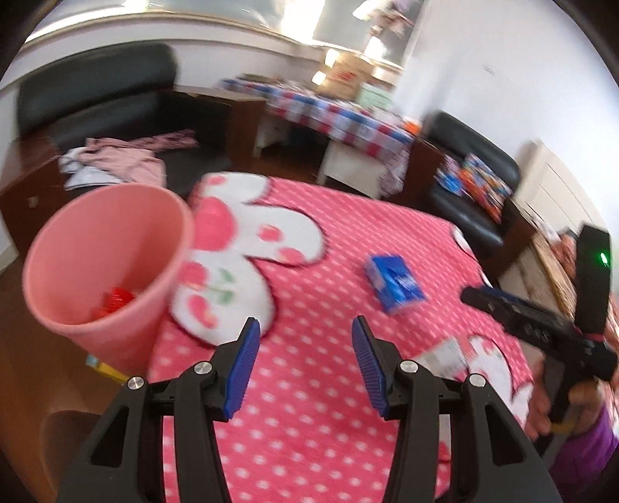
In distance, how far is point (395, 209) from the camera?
1.377 ft

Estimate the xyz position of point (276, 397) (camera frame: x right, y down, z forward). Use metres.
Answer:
(-0.026, 0.110, 0.171)

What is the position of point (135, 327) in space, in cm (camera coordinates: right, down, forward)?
(-15.2, 5.7, 16.5)

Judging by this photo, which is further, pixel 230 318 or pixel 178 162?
pixel 178 162

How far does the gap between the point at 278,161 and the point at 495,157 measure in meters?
1.611

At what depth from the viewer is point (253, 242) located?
28.1 centimetres

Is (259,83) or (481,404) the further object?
(259,83)

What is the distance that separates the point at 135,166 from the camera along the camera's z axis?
1.650ft

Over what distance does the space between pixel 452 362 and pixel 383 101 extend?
1574mm

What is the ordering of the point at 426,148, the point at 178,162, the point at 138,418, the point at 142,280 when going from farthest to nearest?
the point at 426,148 > the point at 178,162 > the point at 142,280 > the point at 138,418

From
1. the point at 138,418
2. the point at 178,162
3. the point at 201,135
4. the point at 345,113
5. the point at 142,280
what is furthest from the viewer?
the point at 345,113

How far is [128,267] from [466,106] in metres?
2.133

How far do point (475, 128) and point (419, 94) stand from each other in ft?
1.693

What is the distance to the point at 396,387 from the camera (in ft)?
0.223

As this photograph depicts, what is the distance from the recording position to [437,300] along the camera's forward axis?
1.018 ft

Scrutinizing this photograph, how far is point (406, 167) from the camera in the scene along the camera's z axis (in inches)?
43.09

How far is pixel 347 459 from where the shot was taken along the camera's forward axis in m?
0.144

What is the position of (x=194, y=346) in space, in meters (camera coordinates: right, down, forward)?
(-0.093, 0.069, 0.173)

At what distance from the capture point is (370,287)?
29.0cm

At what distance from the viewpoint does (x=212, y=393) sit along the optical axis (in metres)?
0.064

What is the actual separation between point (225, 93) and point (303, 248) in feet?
2.599

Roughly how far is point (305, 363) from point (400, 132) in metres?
1.269

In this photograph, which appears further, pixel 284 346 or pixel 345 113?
pixel 345 113
